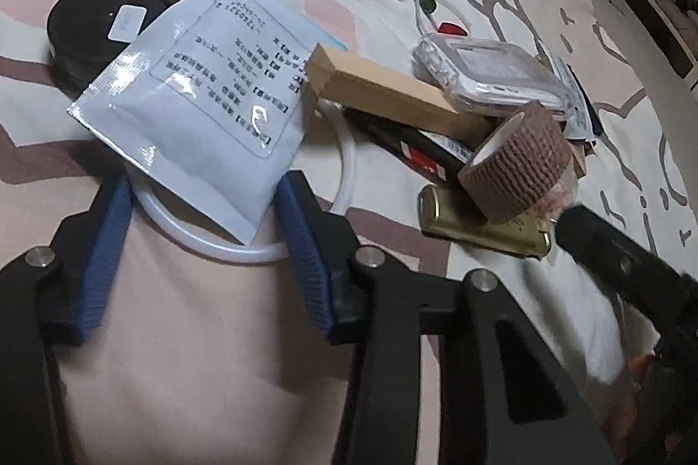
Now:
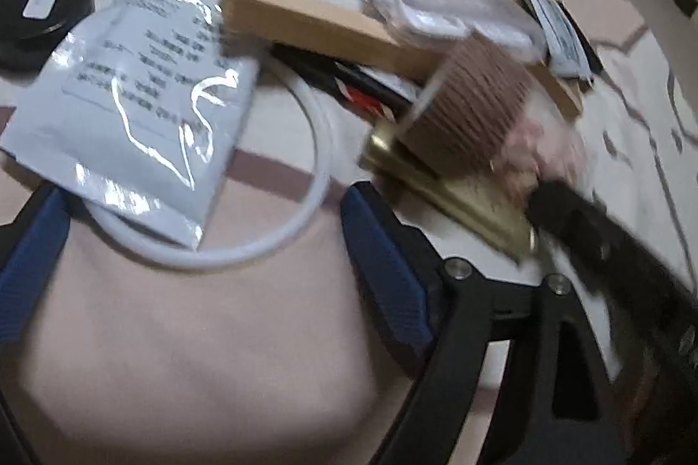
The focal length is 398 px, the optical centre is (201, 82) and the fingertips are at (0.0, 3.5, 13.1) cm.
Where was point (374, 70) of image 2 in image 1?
[432, 134]
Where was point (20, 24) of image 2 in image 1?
[104, 46]
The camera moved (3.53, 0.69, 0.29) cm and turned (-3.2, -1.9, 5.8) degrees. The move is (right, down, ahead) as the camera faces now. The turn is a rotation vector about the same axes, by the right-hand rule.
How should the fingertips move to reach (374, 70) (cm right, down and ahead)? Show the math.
Match in image 1: (432, 134)
Lens distortion: too large to triangulate
Depth ≈ 13.0 cm
Right of the camera ≈ 6.1 cm
Down from the camera ≈ -0.4 cm
Offset = (right, down, depth) − fingertips = (6.1, -0.4, 13.0) − (0.0, 3.5, 13.1) = (6.1, -3.9, -0.1) cm
Is that point where the fingertips would close? no
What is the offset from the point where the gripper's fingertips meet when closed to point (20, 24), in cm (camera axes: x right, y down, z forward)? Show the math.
Match in image 1: (104, 46)
Lens distortion: too large to triangulate
Depth ≈ 12.5 cm
Right of the camera ≈ -6.2 cm
Down from the camera ≈ -2.0 cm
Offset = (right, down, depth) − fingertips = (-6.2, -2.0, 12.5) − (0.0, 3.5, 13.1) = (-6.2, -5.5, -0.6) cm
Is that point where the fingertips would close? no
